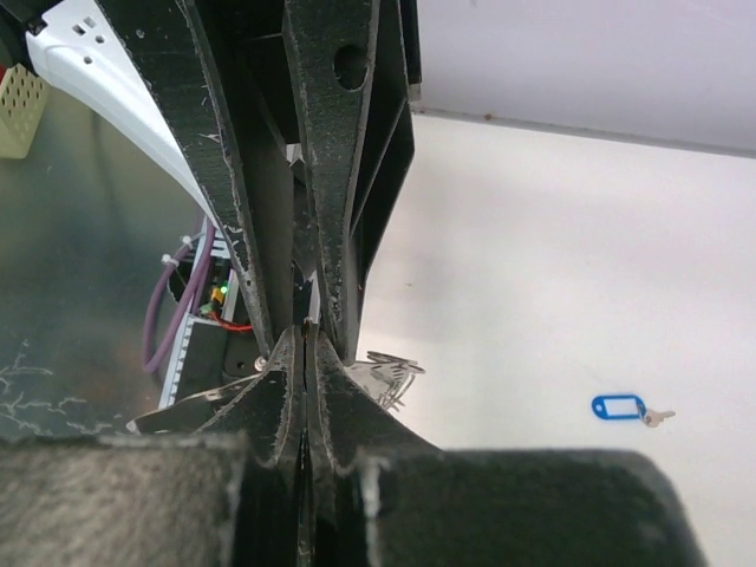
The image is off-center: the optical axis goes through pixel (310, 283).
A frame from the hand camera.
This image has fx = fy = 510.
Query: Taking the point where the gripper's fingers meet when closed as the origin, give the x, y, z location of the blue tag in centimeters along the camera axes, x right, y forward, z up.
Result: (28.3, 31.3, -9.6)
